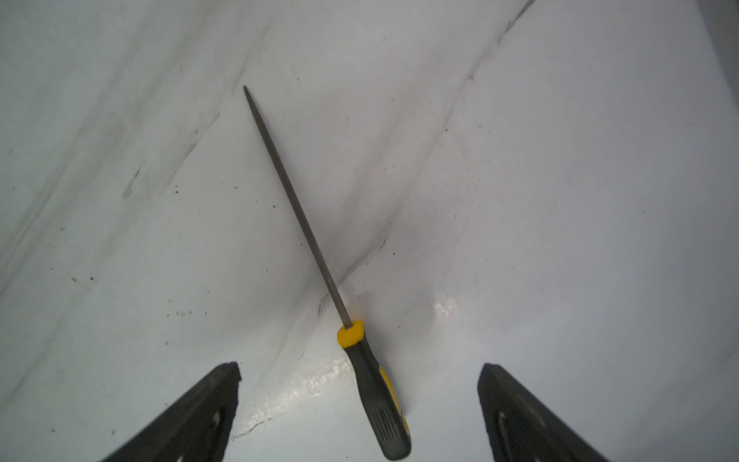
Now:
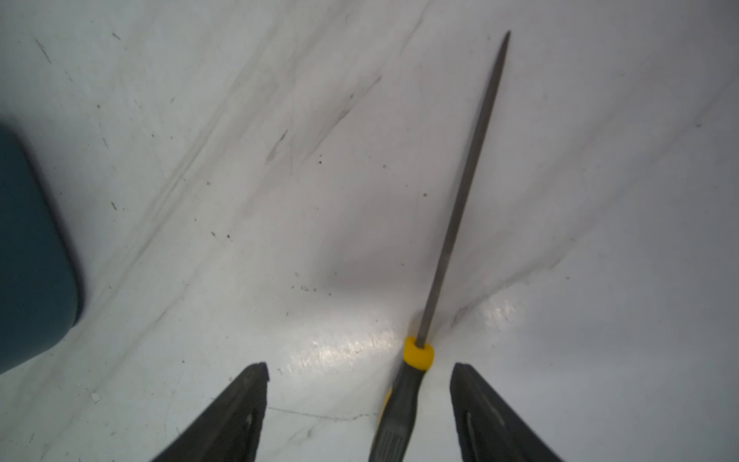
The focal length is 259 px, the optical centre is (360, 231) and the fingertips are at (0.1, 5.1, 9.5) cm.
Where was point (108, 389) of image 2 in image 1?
out of view
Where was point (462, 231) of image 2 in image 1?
[310, 231]
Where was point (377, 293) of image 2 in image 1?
[251, 300]
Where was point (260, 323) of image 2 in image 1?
[140, 361]
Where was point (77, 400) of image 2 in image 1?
out of view
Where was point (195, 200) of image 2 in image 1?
[49, 248]
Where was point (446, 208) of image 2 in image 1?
[294, 214]
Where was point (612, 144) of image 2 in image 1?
[399, 148]
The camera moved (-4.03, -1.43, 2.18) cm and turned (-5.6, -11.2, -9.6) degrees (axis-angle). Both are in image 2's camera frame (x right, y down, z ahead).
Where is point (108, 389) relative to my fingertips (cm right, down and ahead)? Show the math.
In image 1: out of view, so can't triangulate
Depth by eye ≈ 16.8 cm
Right of the camera ≈ -16.4 cm
Down from the camera ≈ 9.6 cm
From the fingertips = (right, down, depth) - fingertips = (-16.4, 9.6, 16.8) - (0.1, 5.1, 9.5) = (-16.5, 4.5, 7.3) cm
Between the fingers? no
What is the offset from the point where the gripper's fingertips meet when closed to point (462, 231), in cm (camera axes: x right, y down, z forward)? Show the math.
In image 1: (310, 231)
Lens distortion: small
Corrected for the turn = (310, 231) rotated by (5.6, 11.2, 9.6) degrees = (364, 202)
Disparity in x = 364 - 462 = -98 px
Pixels from centre = 364 - 360 = 4 px
Depth = (focal length × move right - pixels from centre × move ahead) / disparity = (259 × (-4.03) - 4 × 2.18) / (-98) = (-1043.77 - 8.72) / (-98) = -1052.49 / (-98) = 10.7 cm
Right of the camera = (x - centre x) × depth / focal length = (462 - 360) × 10.7 / 259 = 4.2 cm
Down from the camera = (y - centre y) × depth / focal length = (231 - 231) × 10.7 / 259 = 0.0 cm
From the fingertips = (right, down, depth) - fingertips = (4.2, 0.0, 10.7) - (0.1, 5.1, 9.5) = (4.1, -5.1, 1.2) cm
Between the fingers? no
